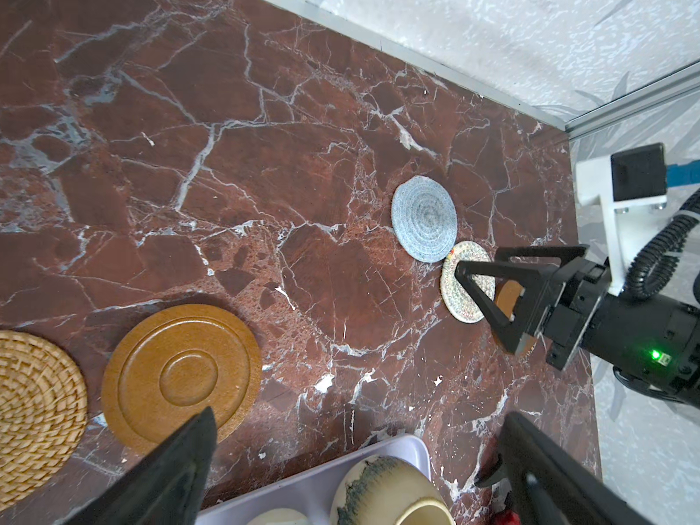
[request] Distance of point (x=339, y=107) from camera < 0.76 metres? (yes/no)
[reply] Yes
[request] the camera and point (x=244, y=396) less than 0.4 metres apart? (yes/no)
[reply] Yes
[request] At what distance from the camera does point (x=580, y=410) appear? Reply in plain English.
[reply] 0.527 metres.
[request] Need the farther of point (x=33, y=501) and point (x=255, y=477) from the camera. Reply in plain English.
[reply] Point (x=255, y=477) is the more distant one.
[request] How far is point (x=313, y=461) from me, looking through this camera? Reply in plain English.
[reply] Maybe 0.289 metres.
[request] How far away does point (x=96, y=206) sit from the point where this was shot? Reply in plain English.
[reply] Depth: 0.227 metres.
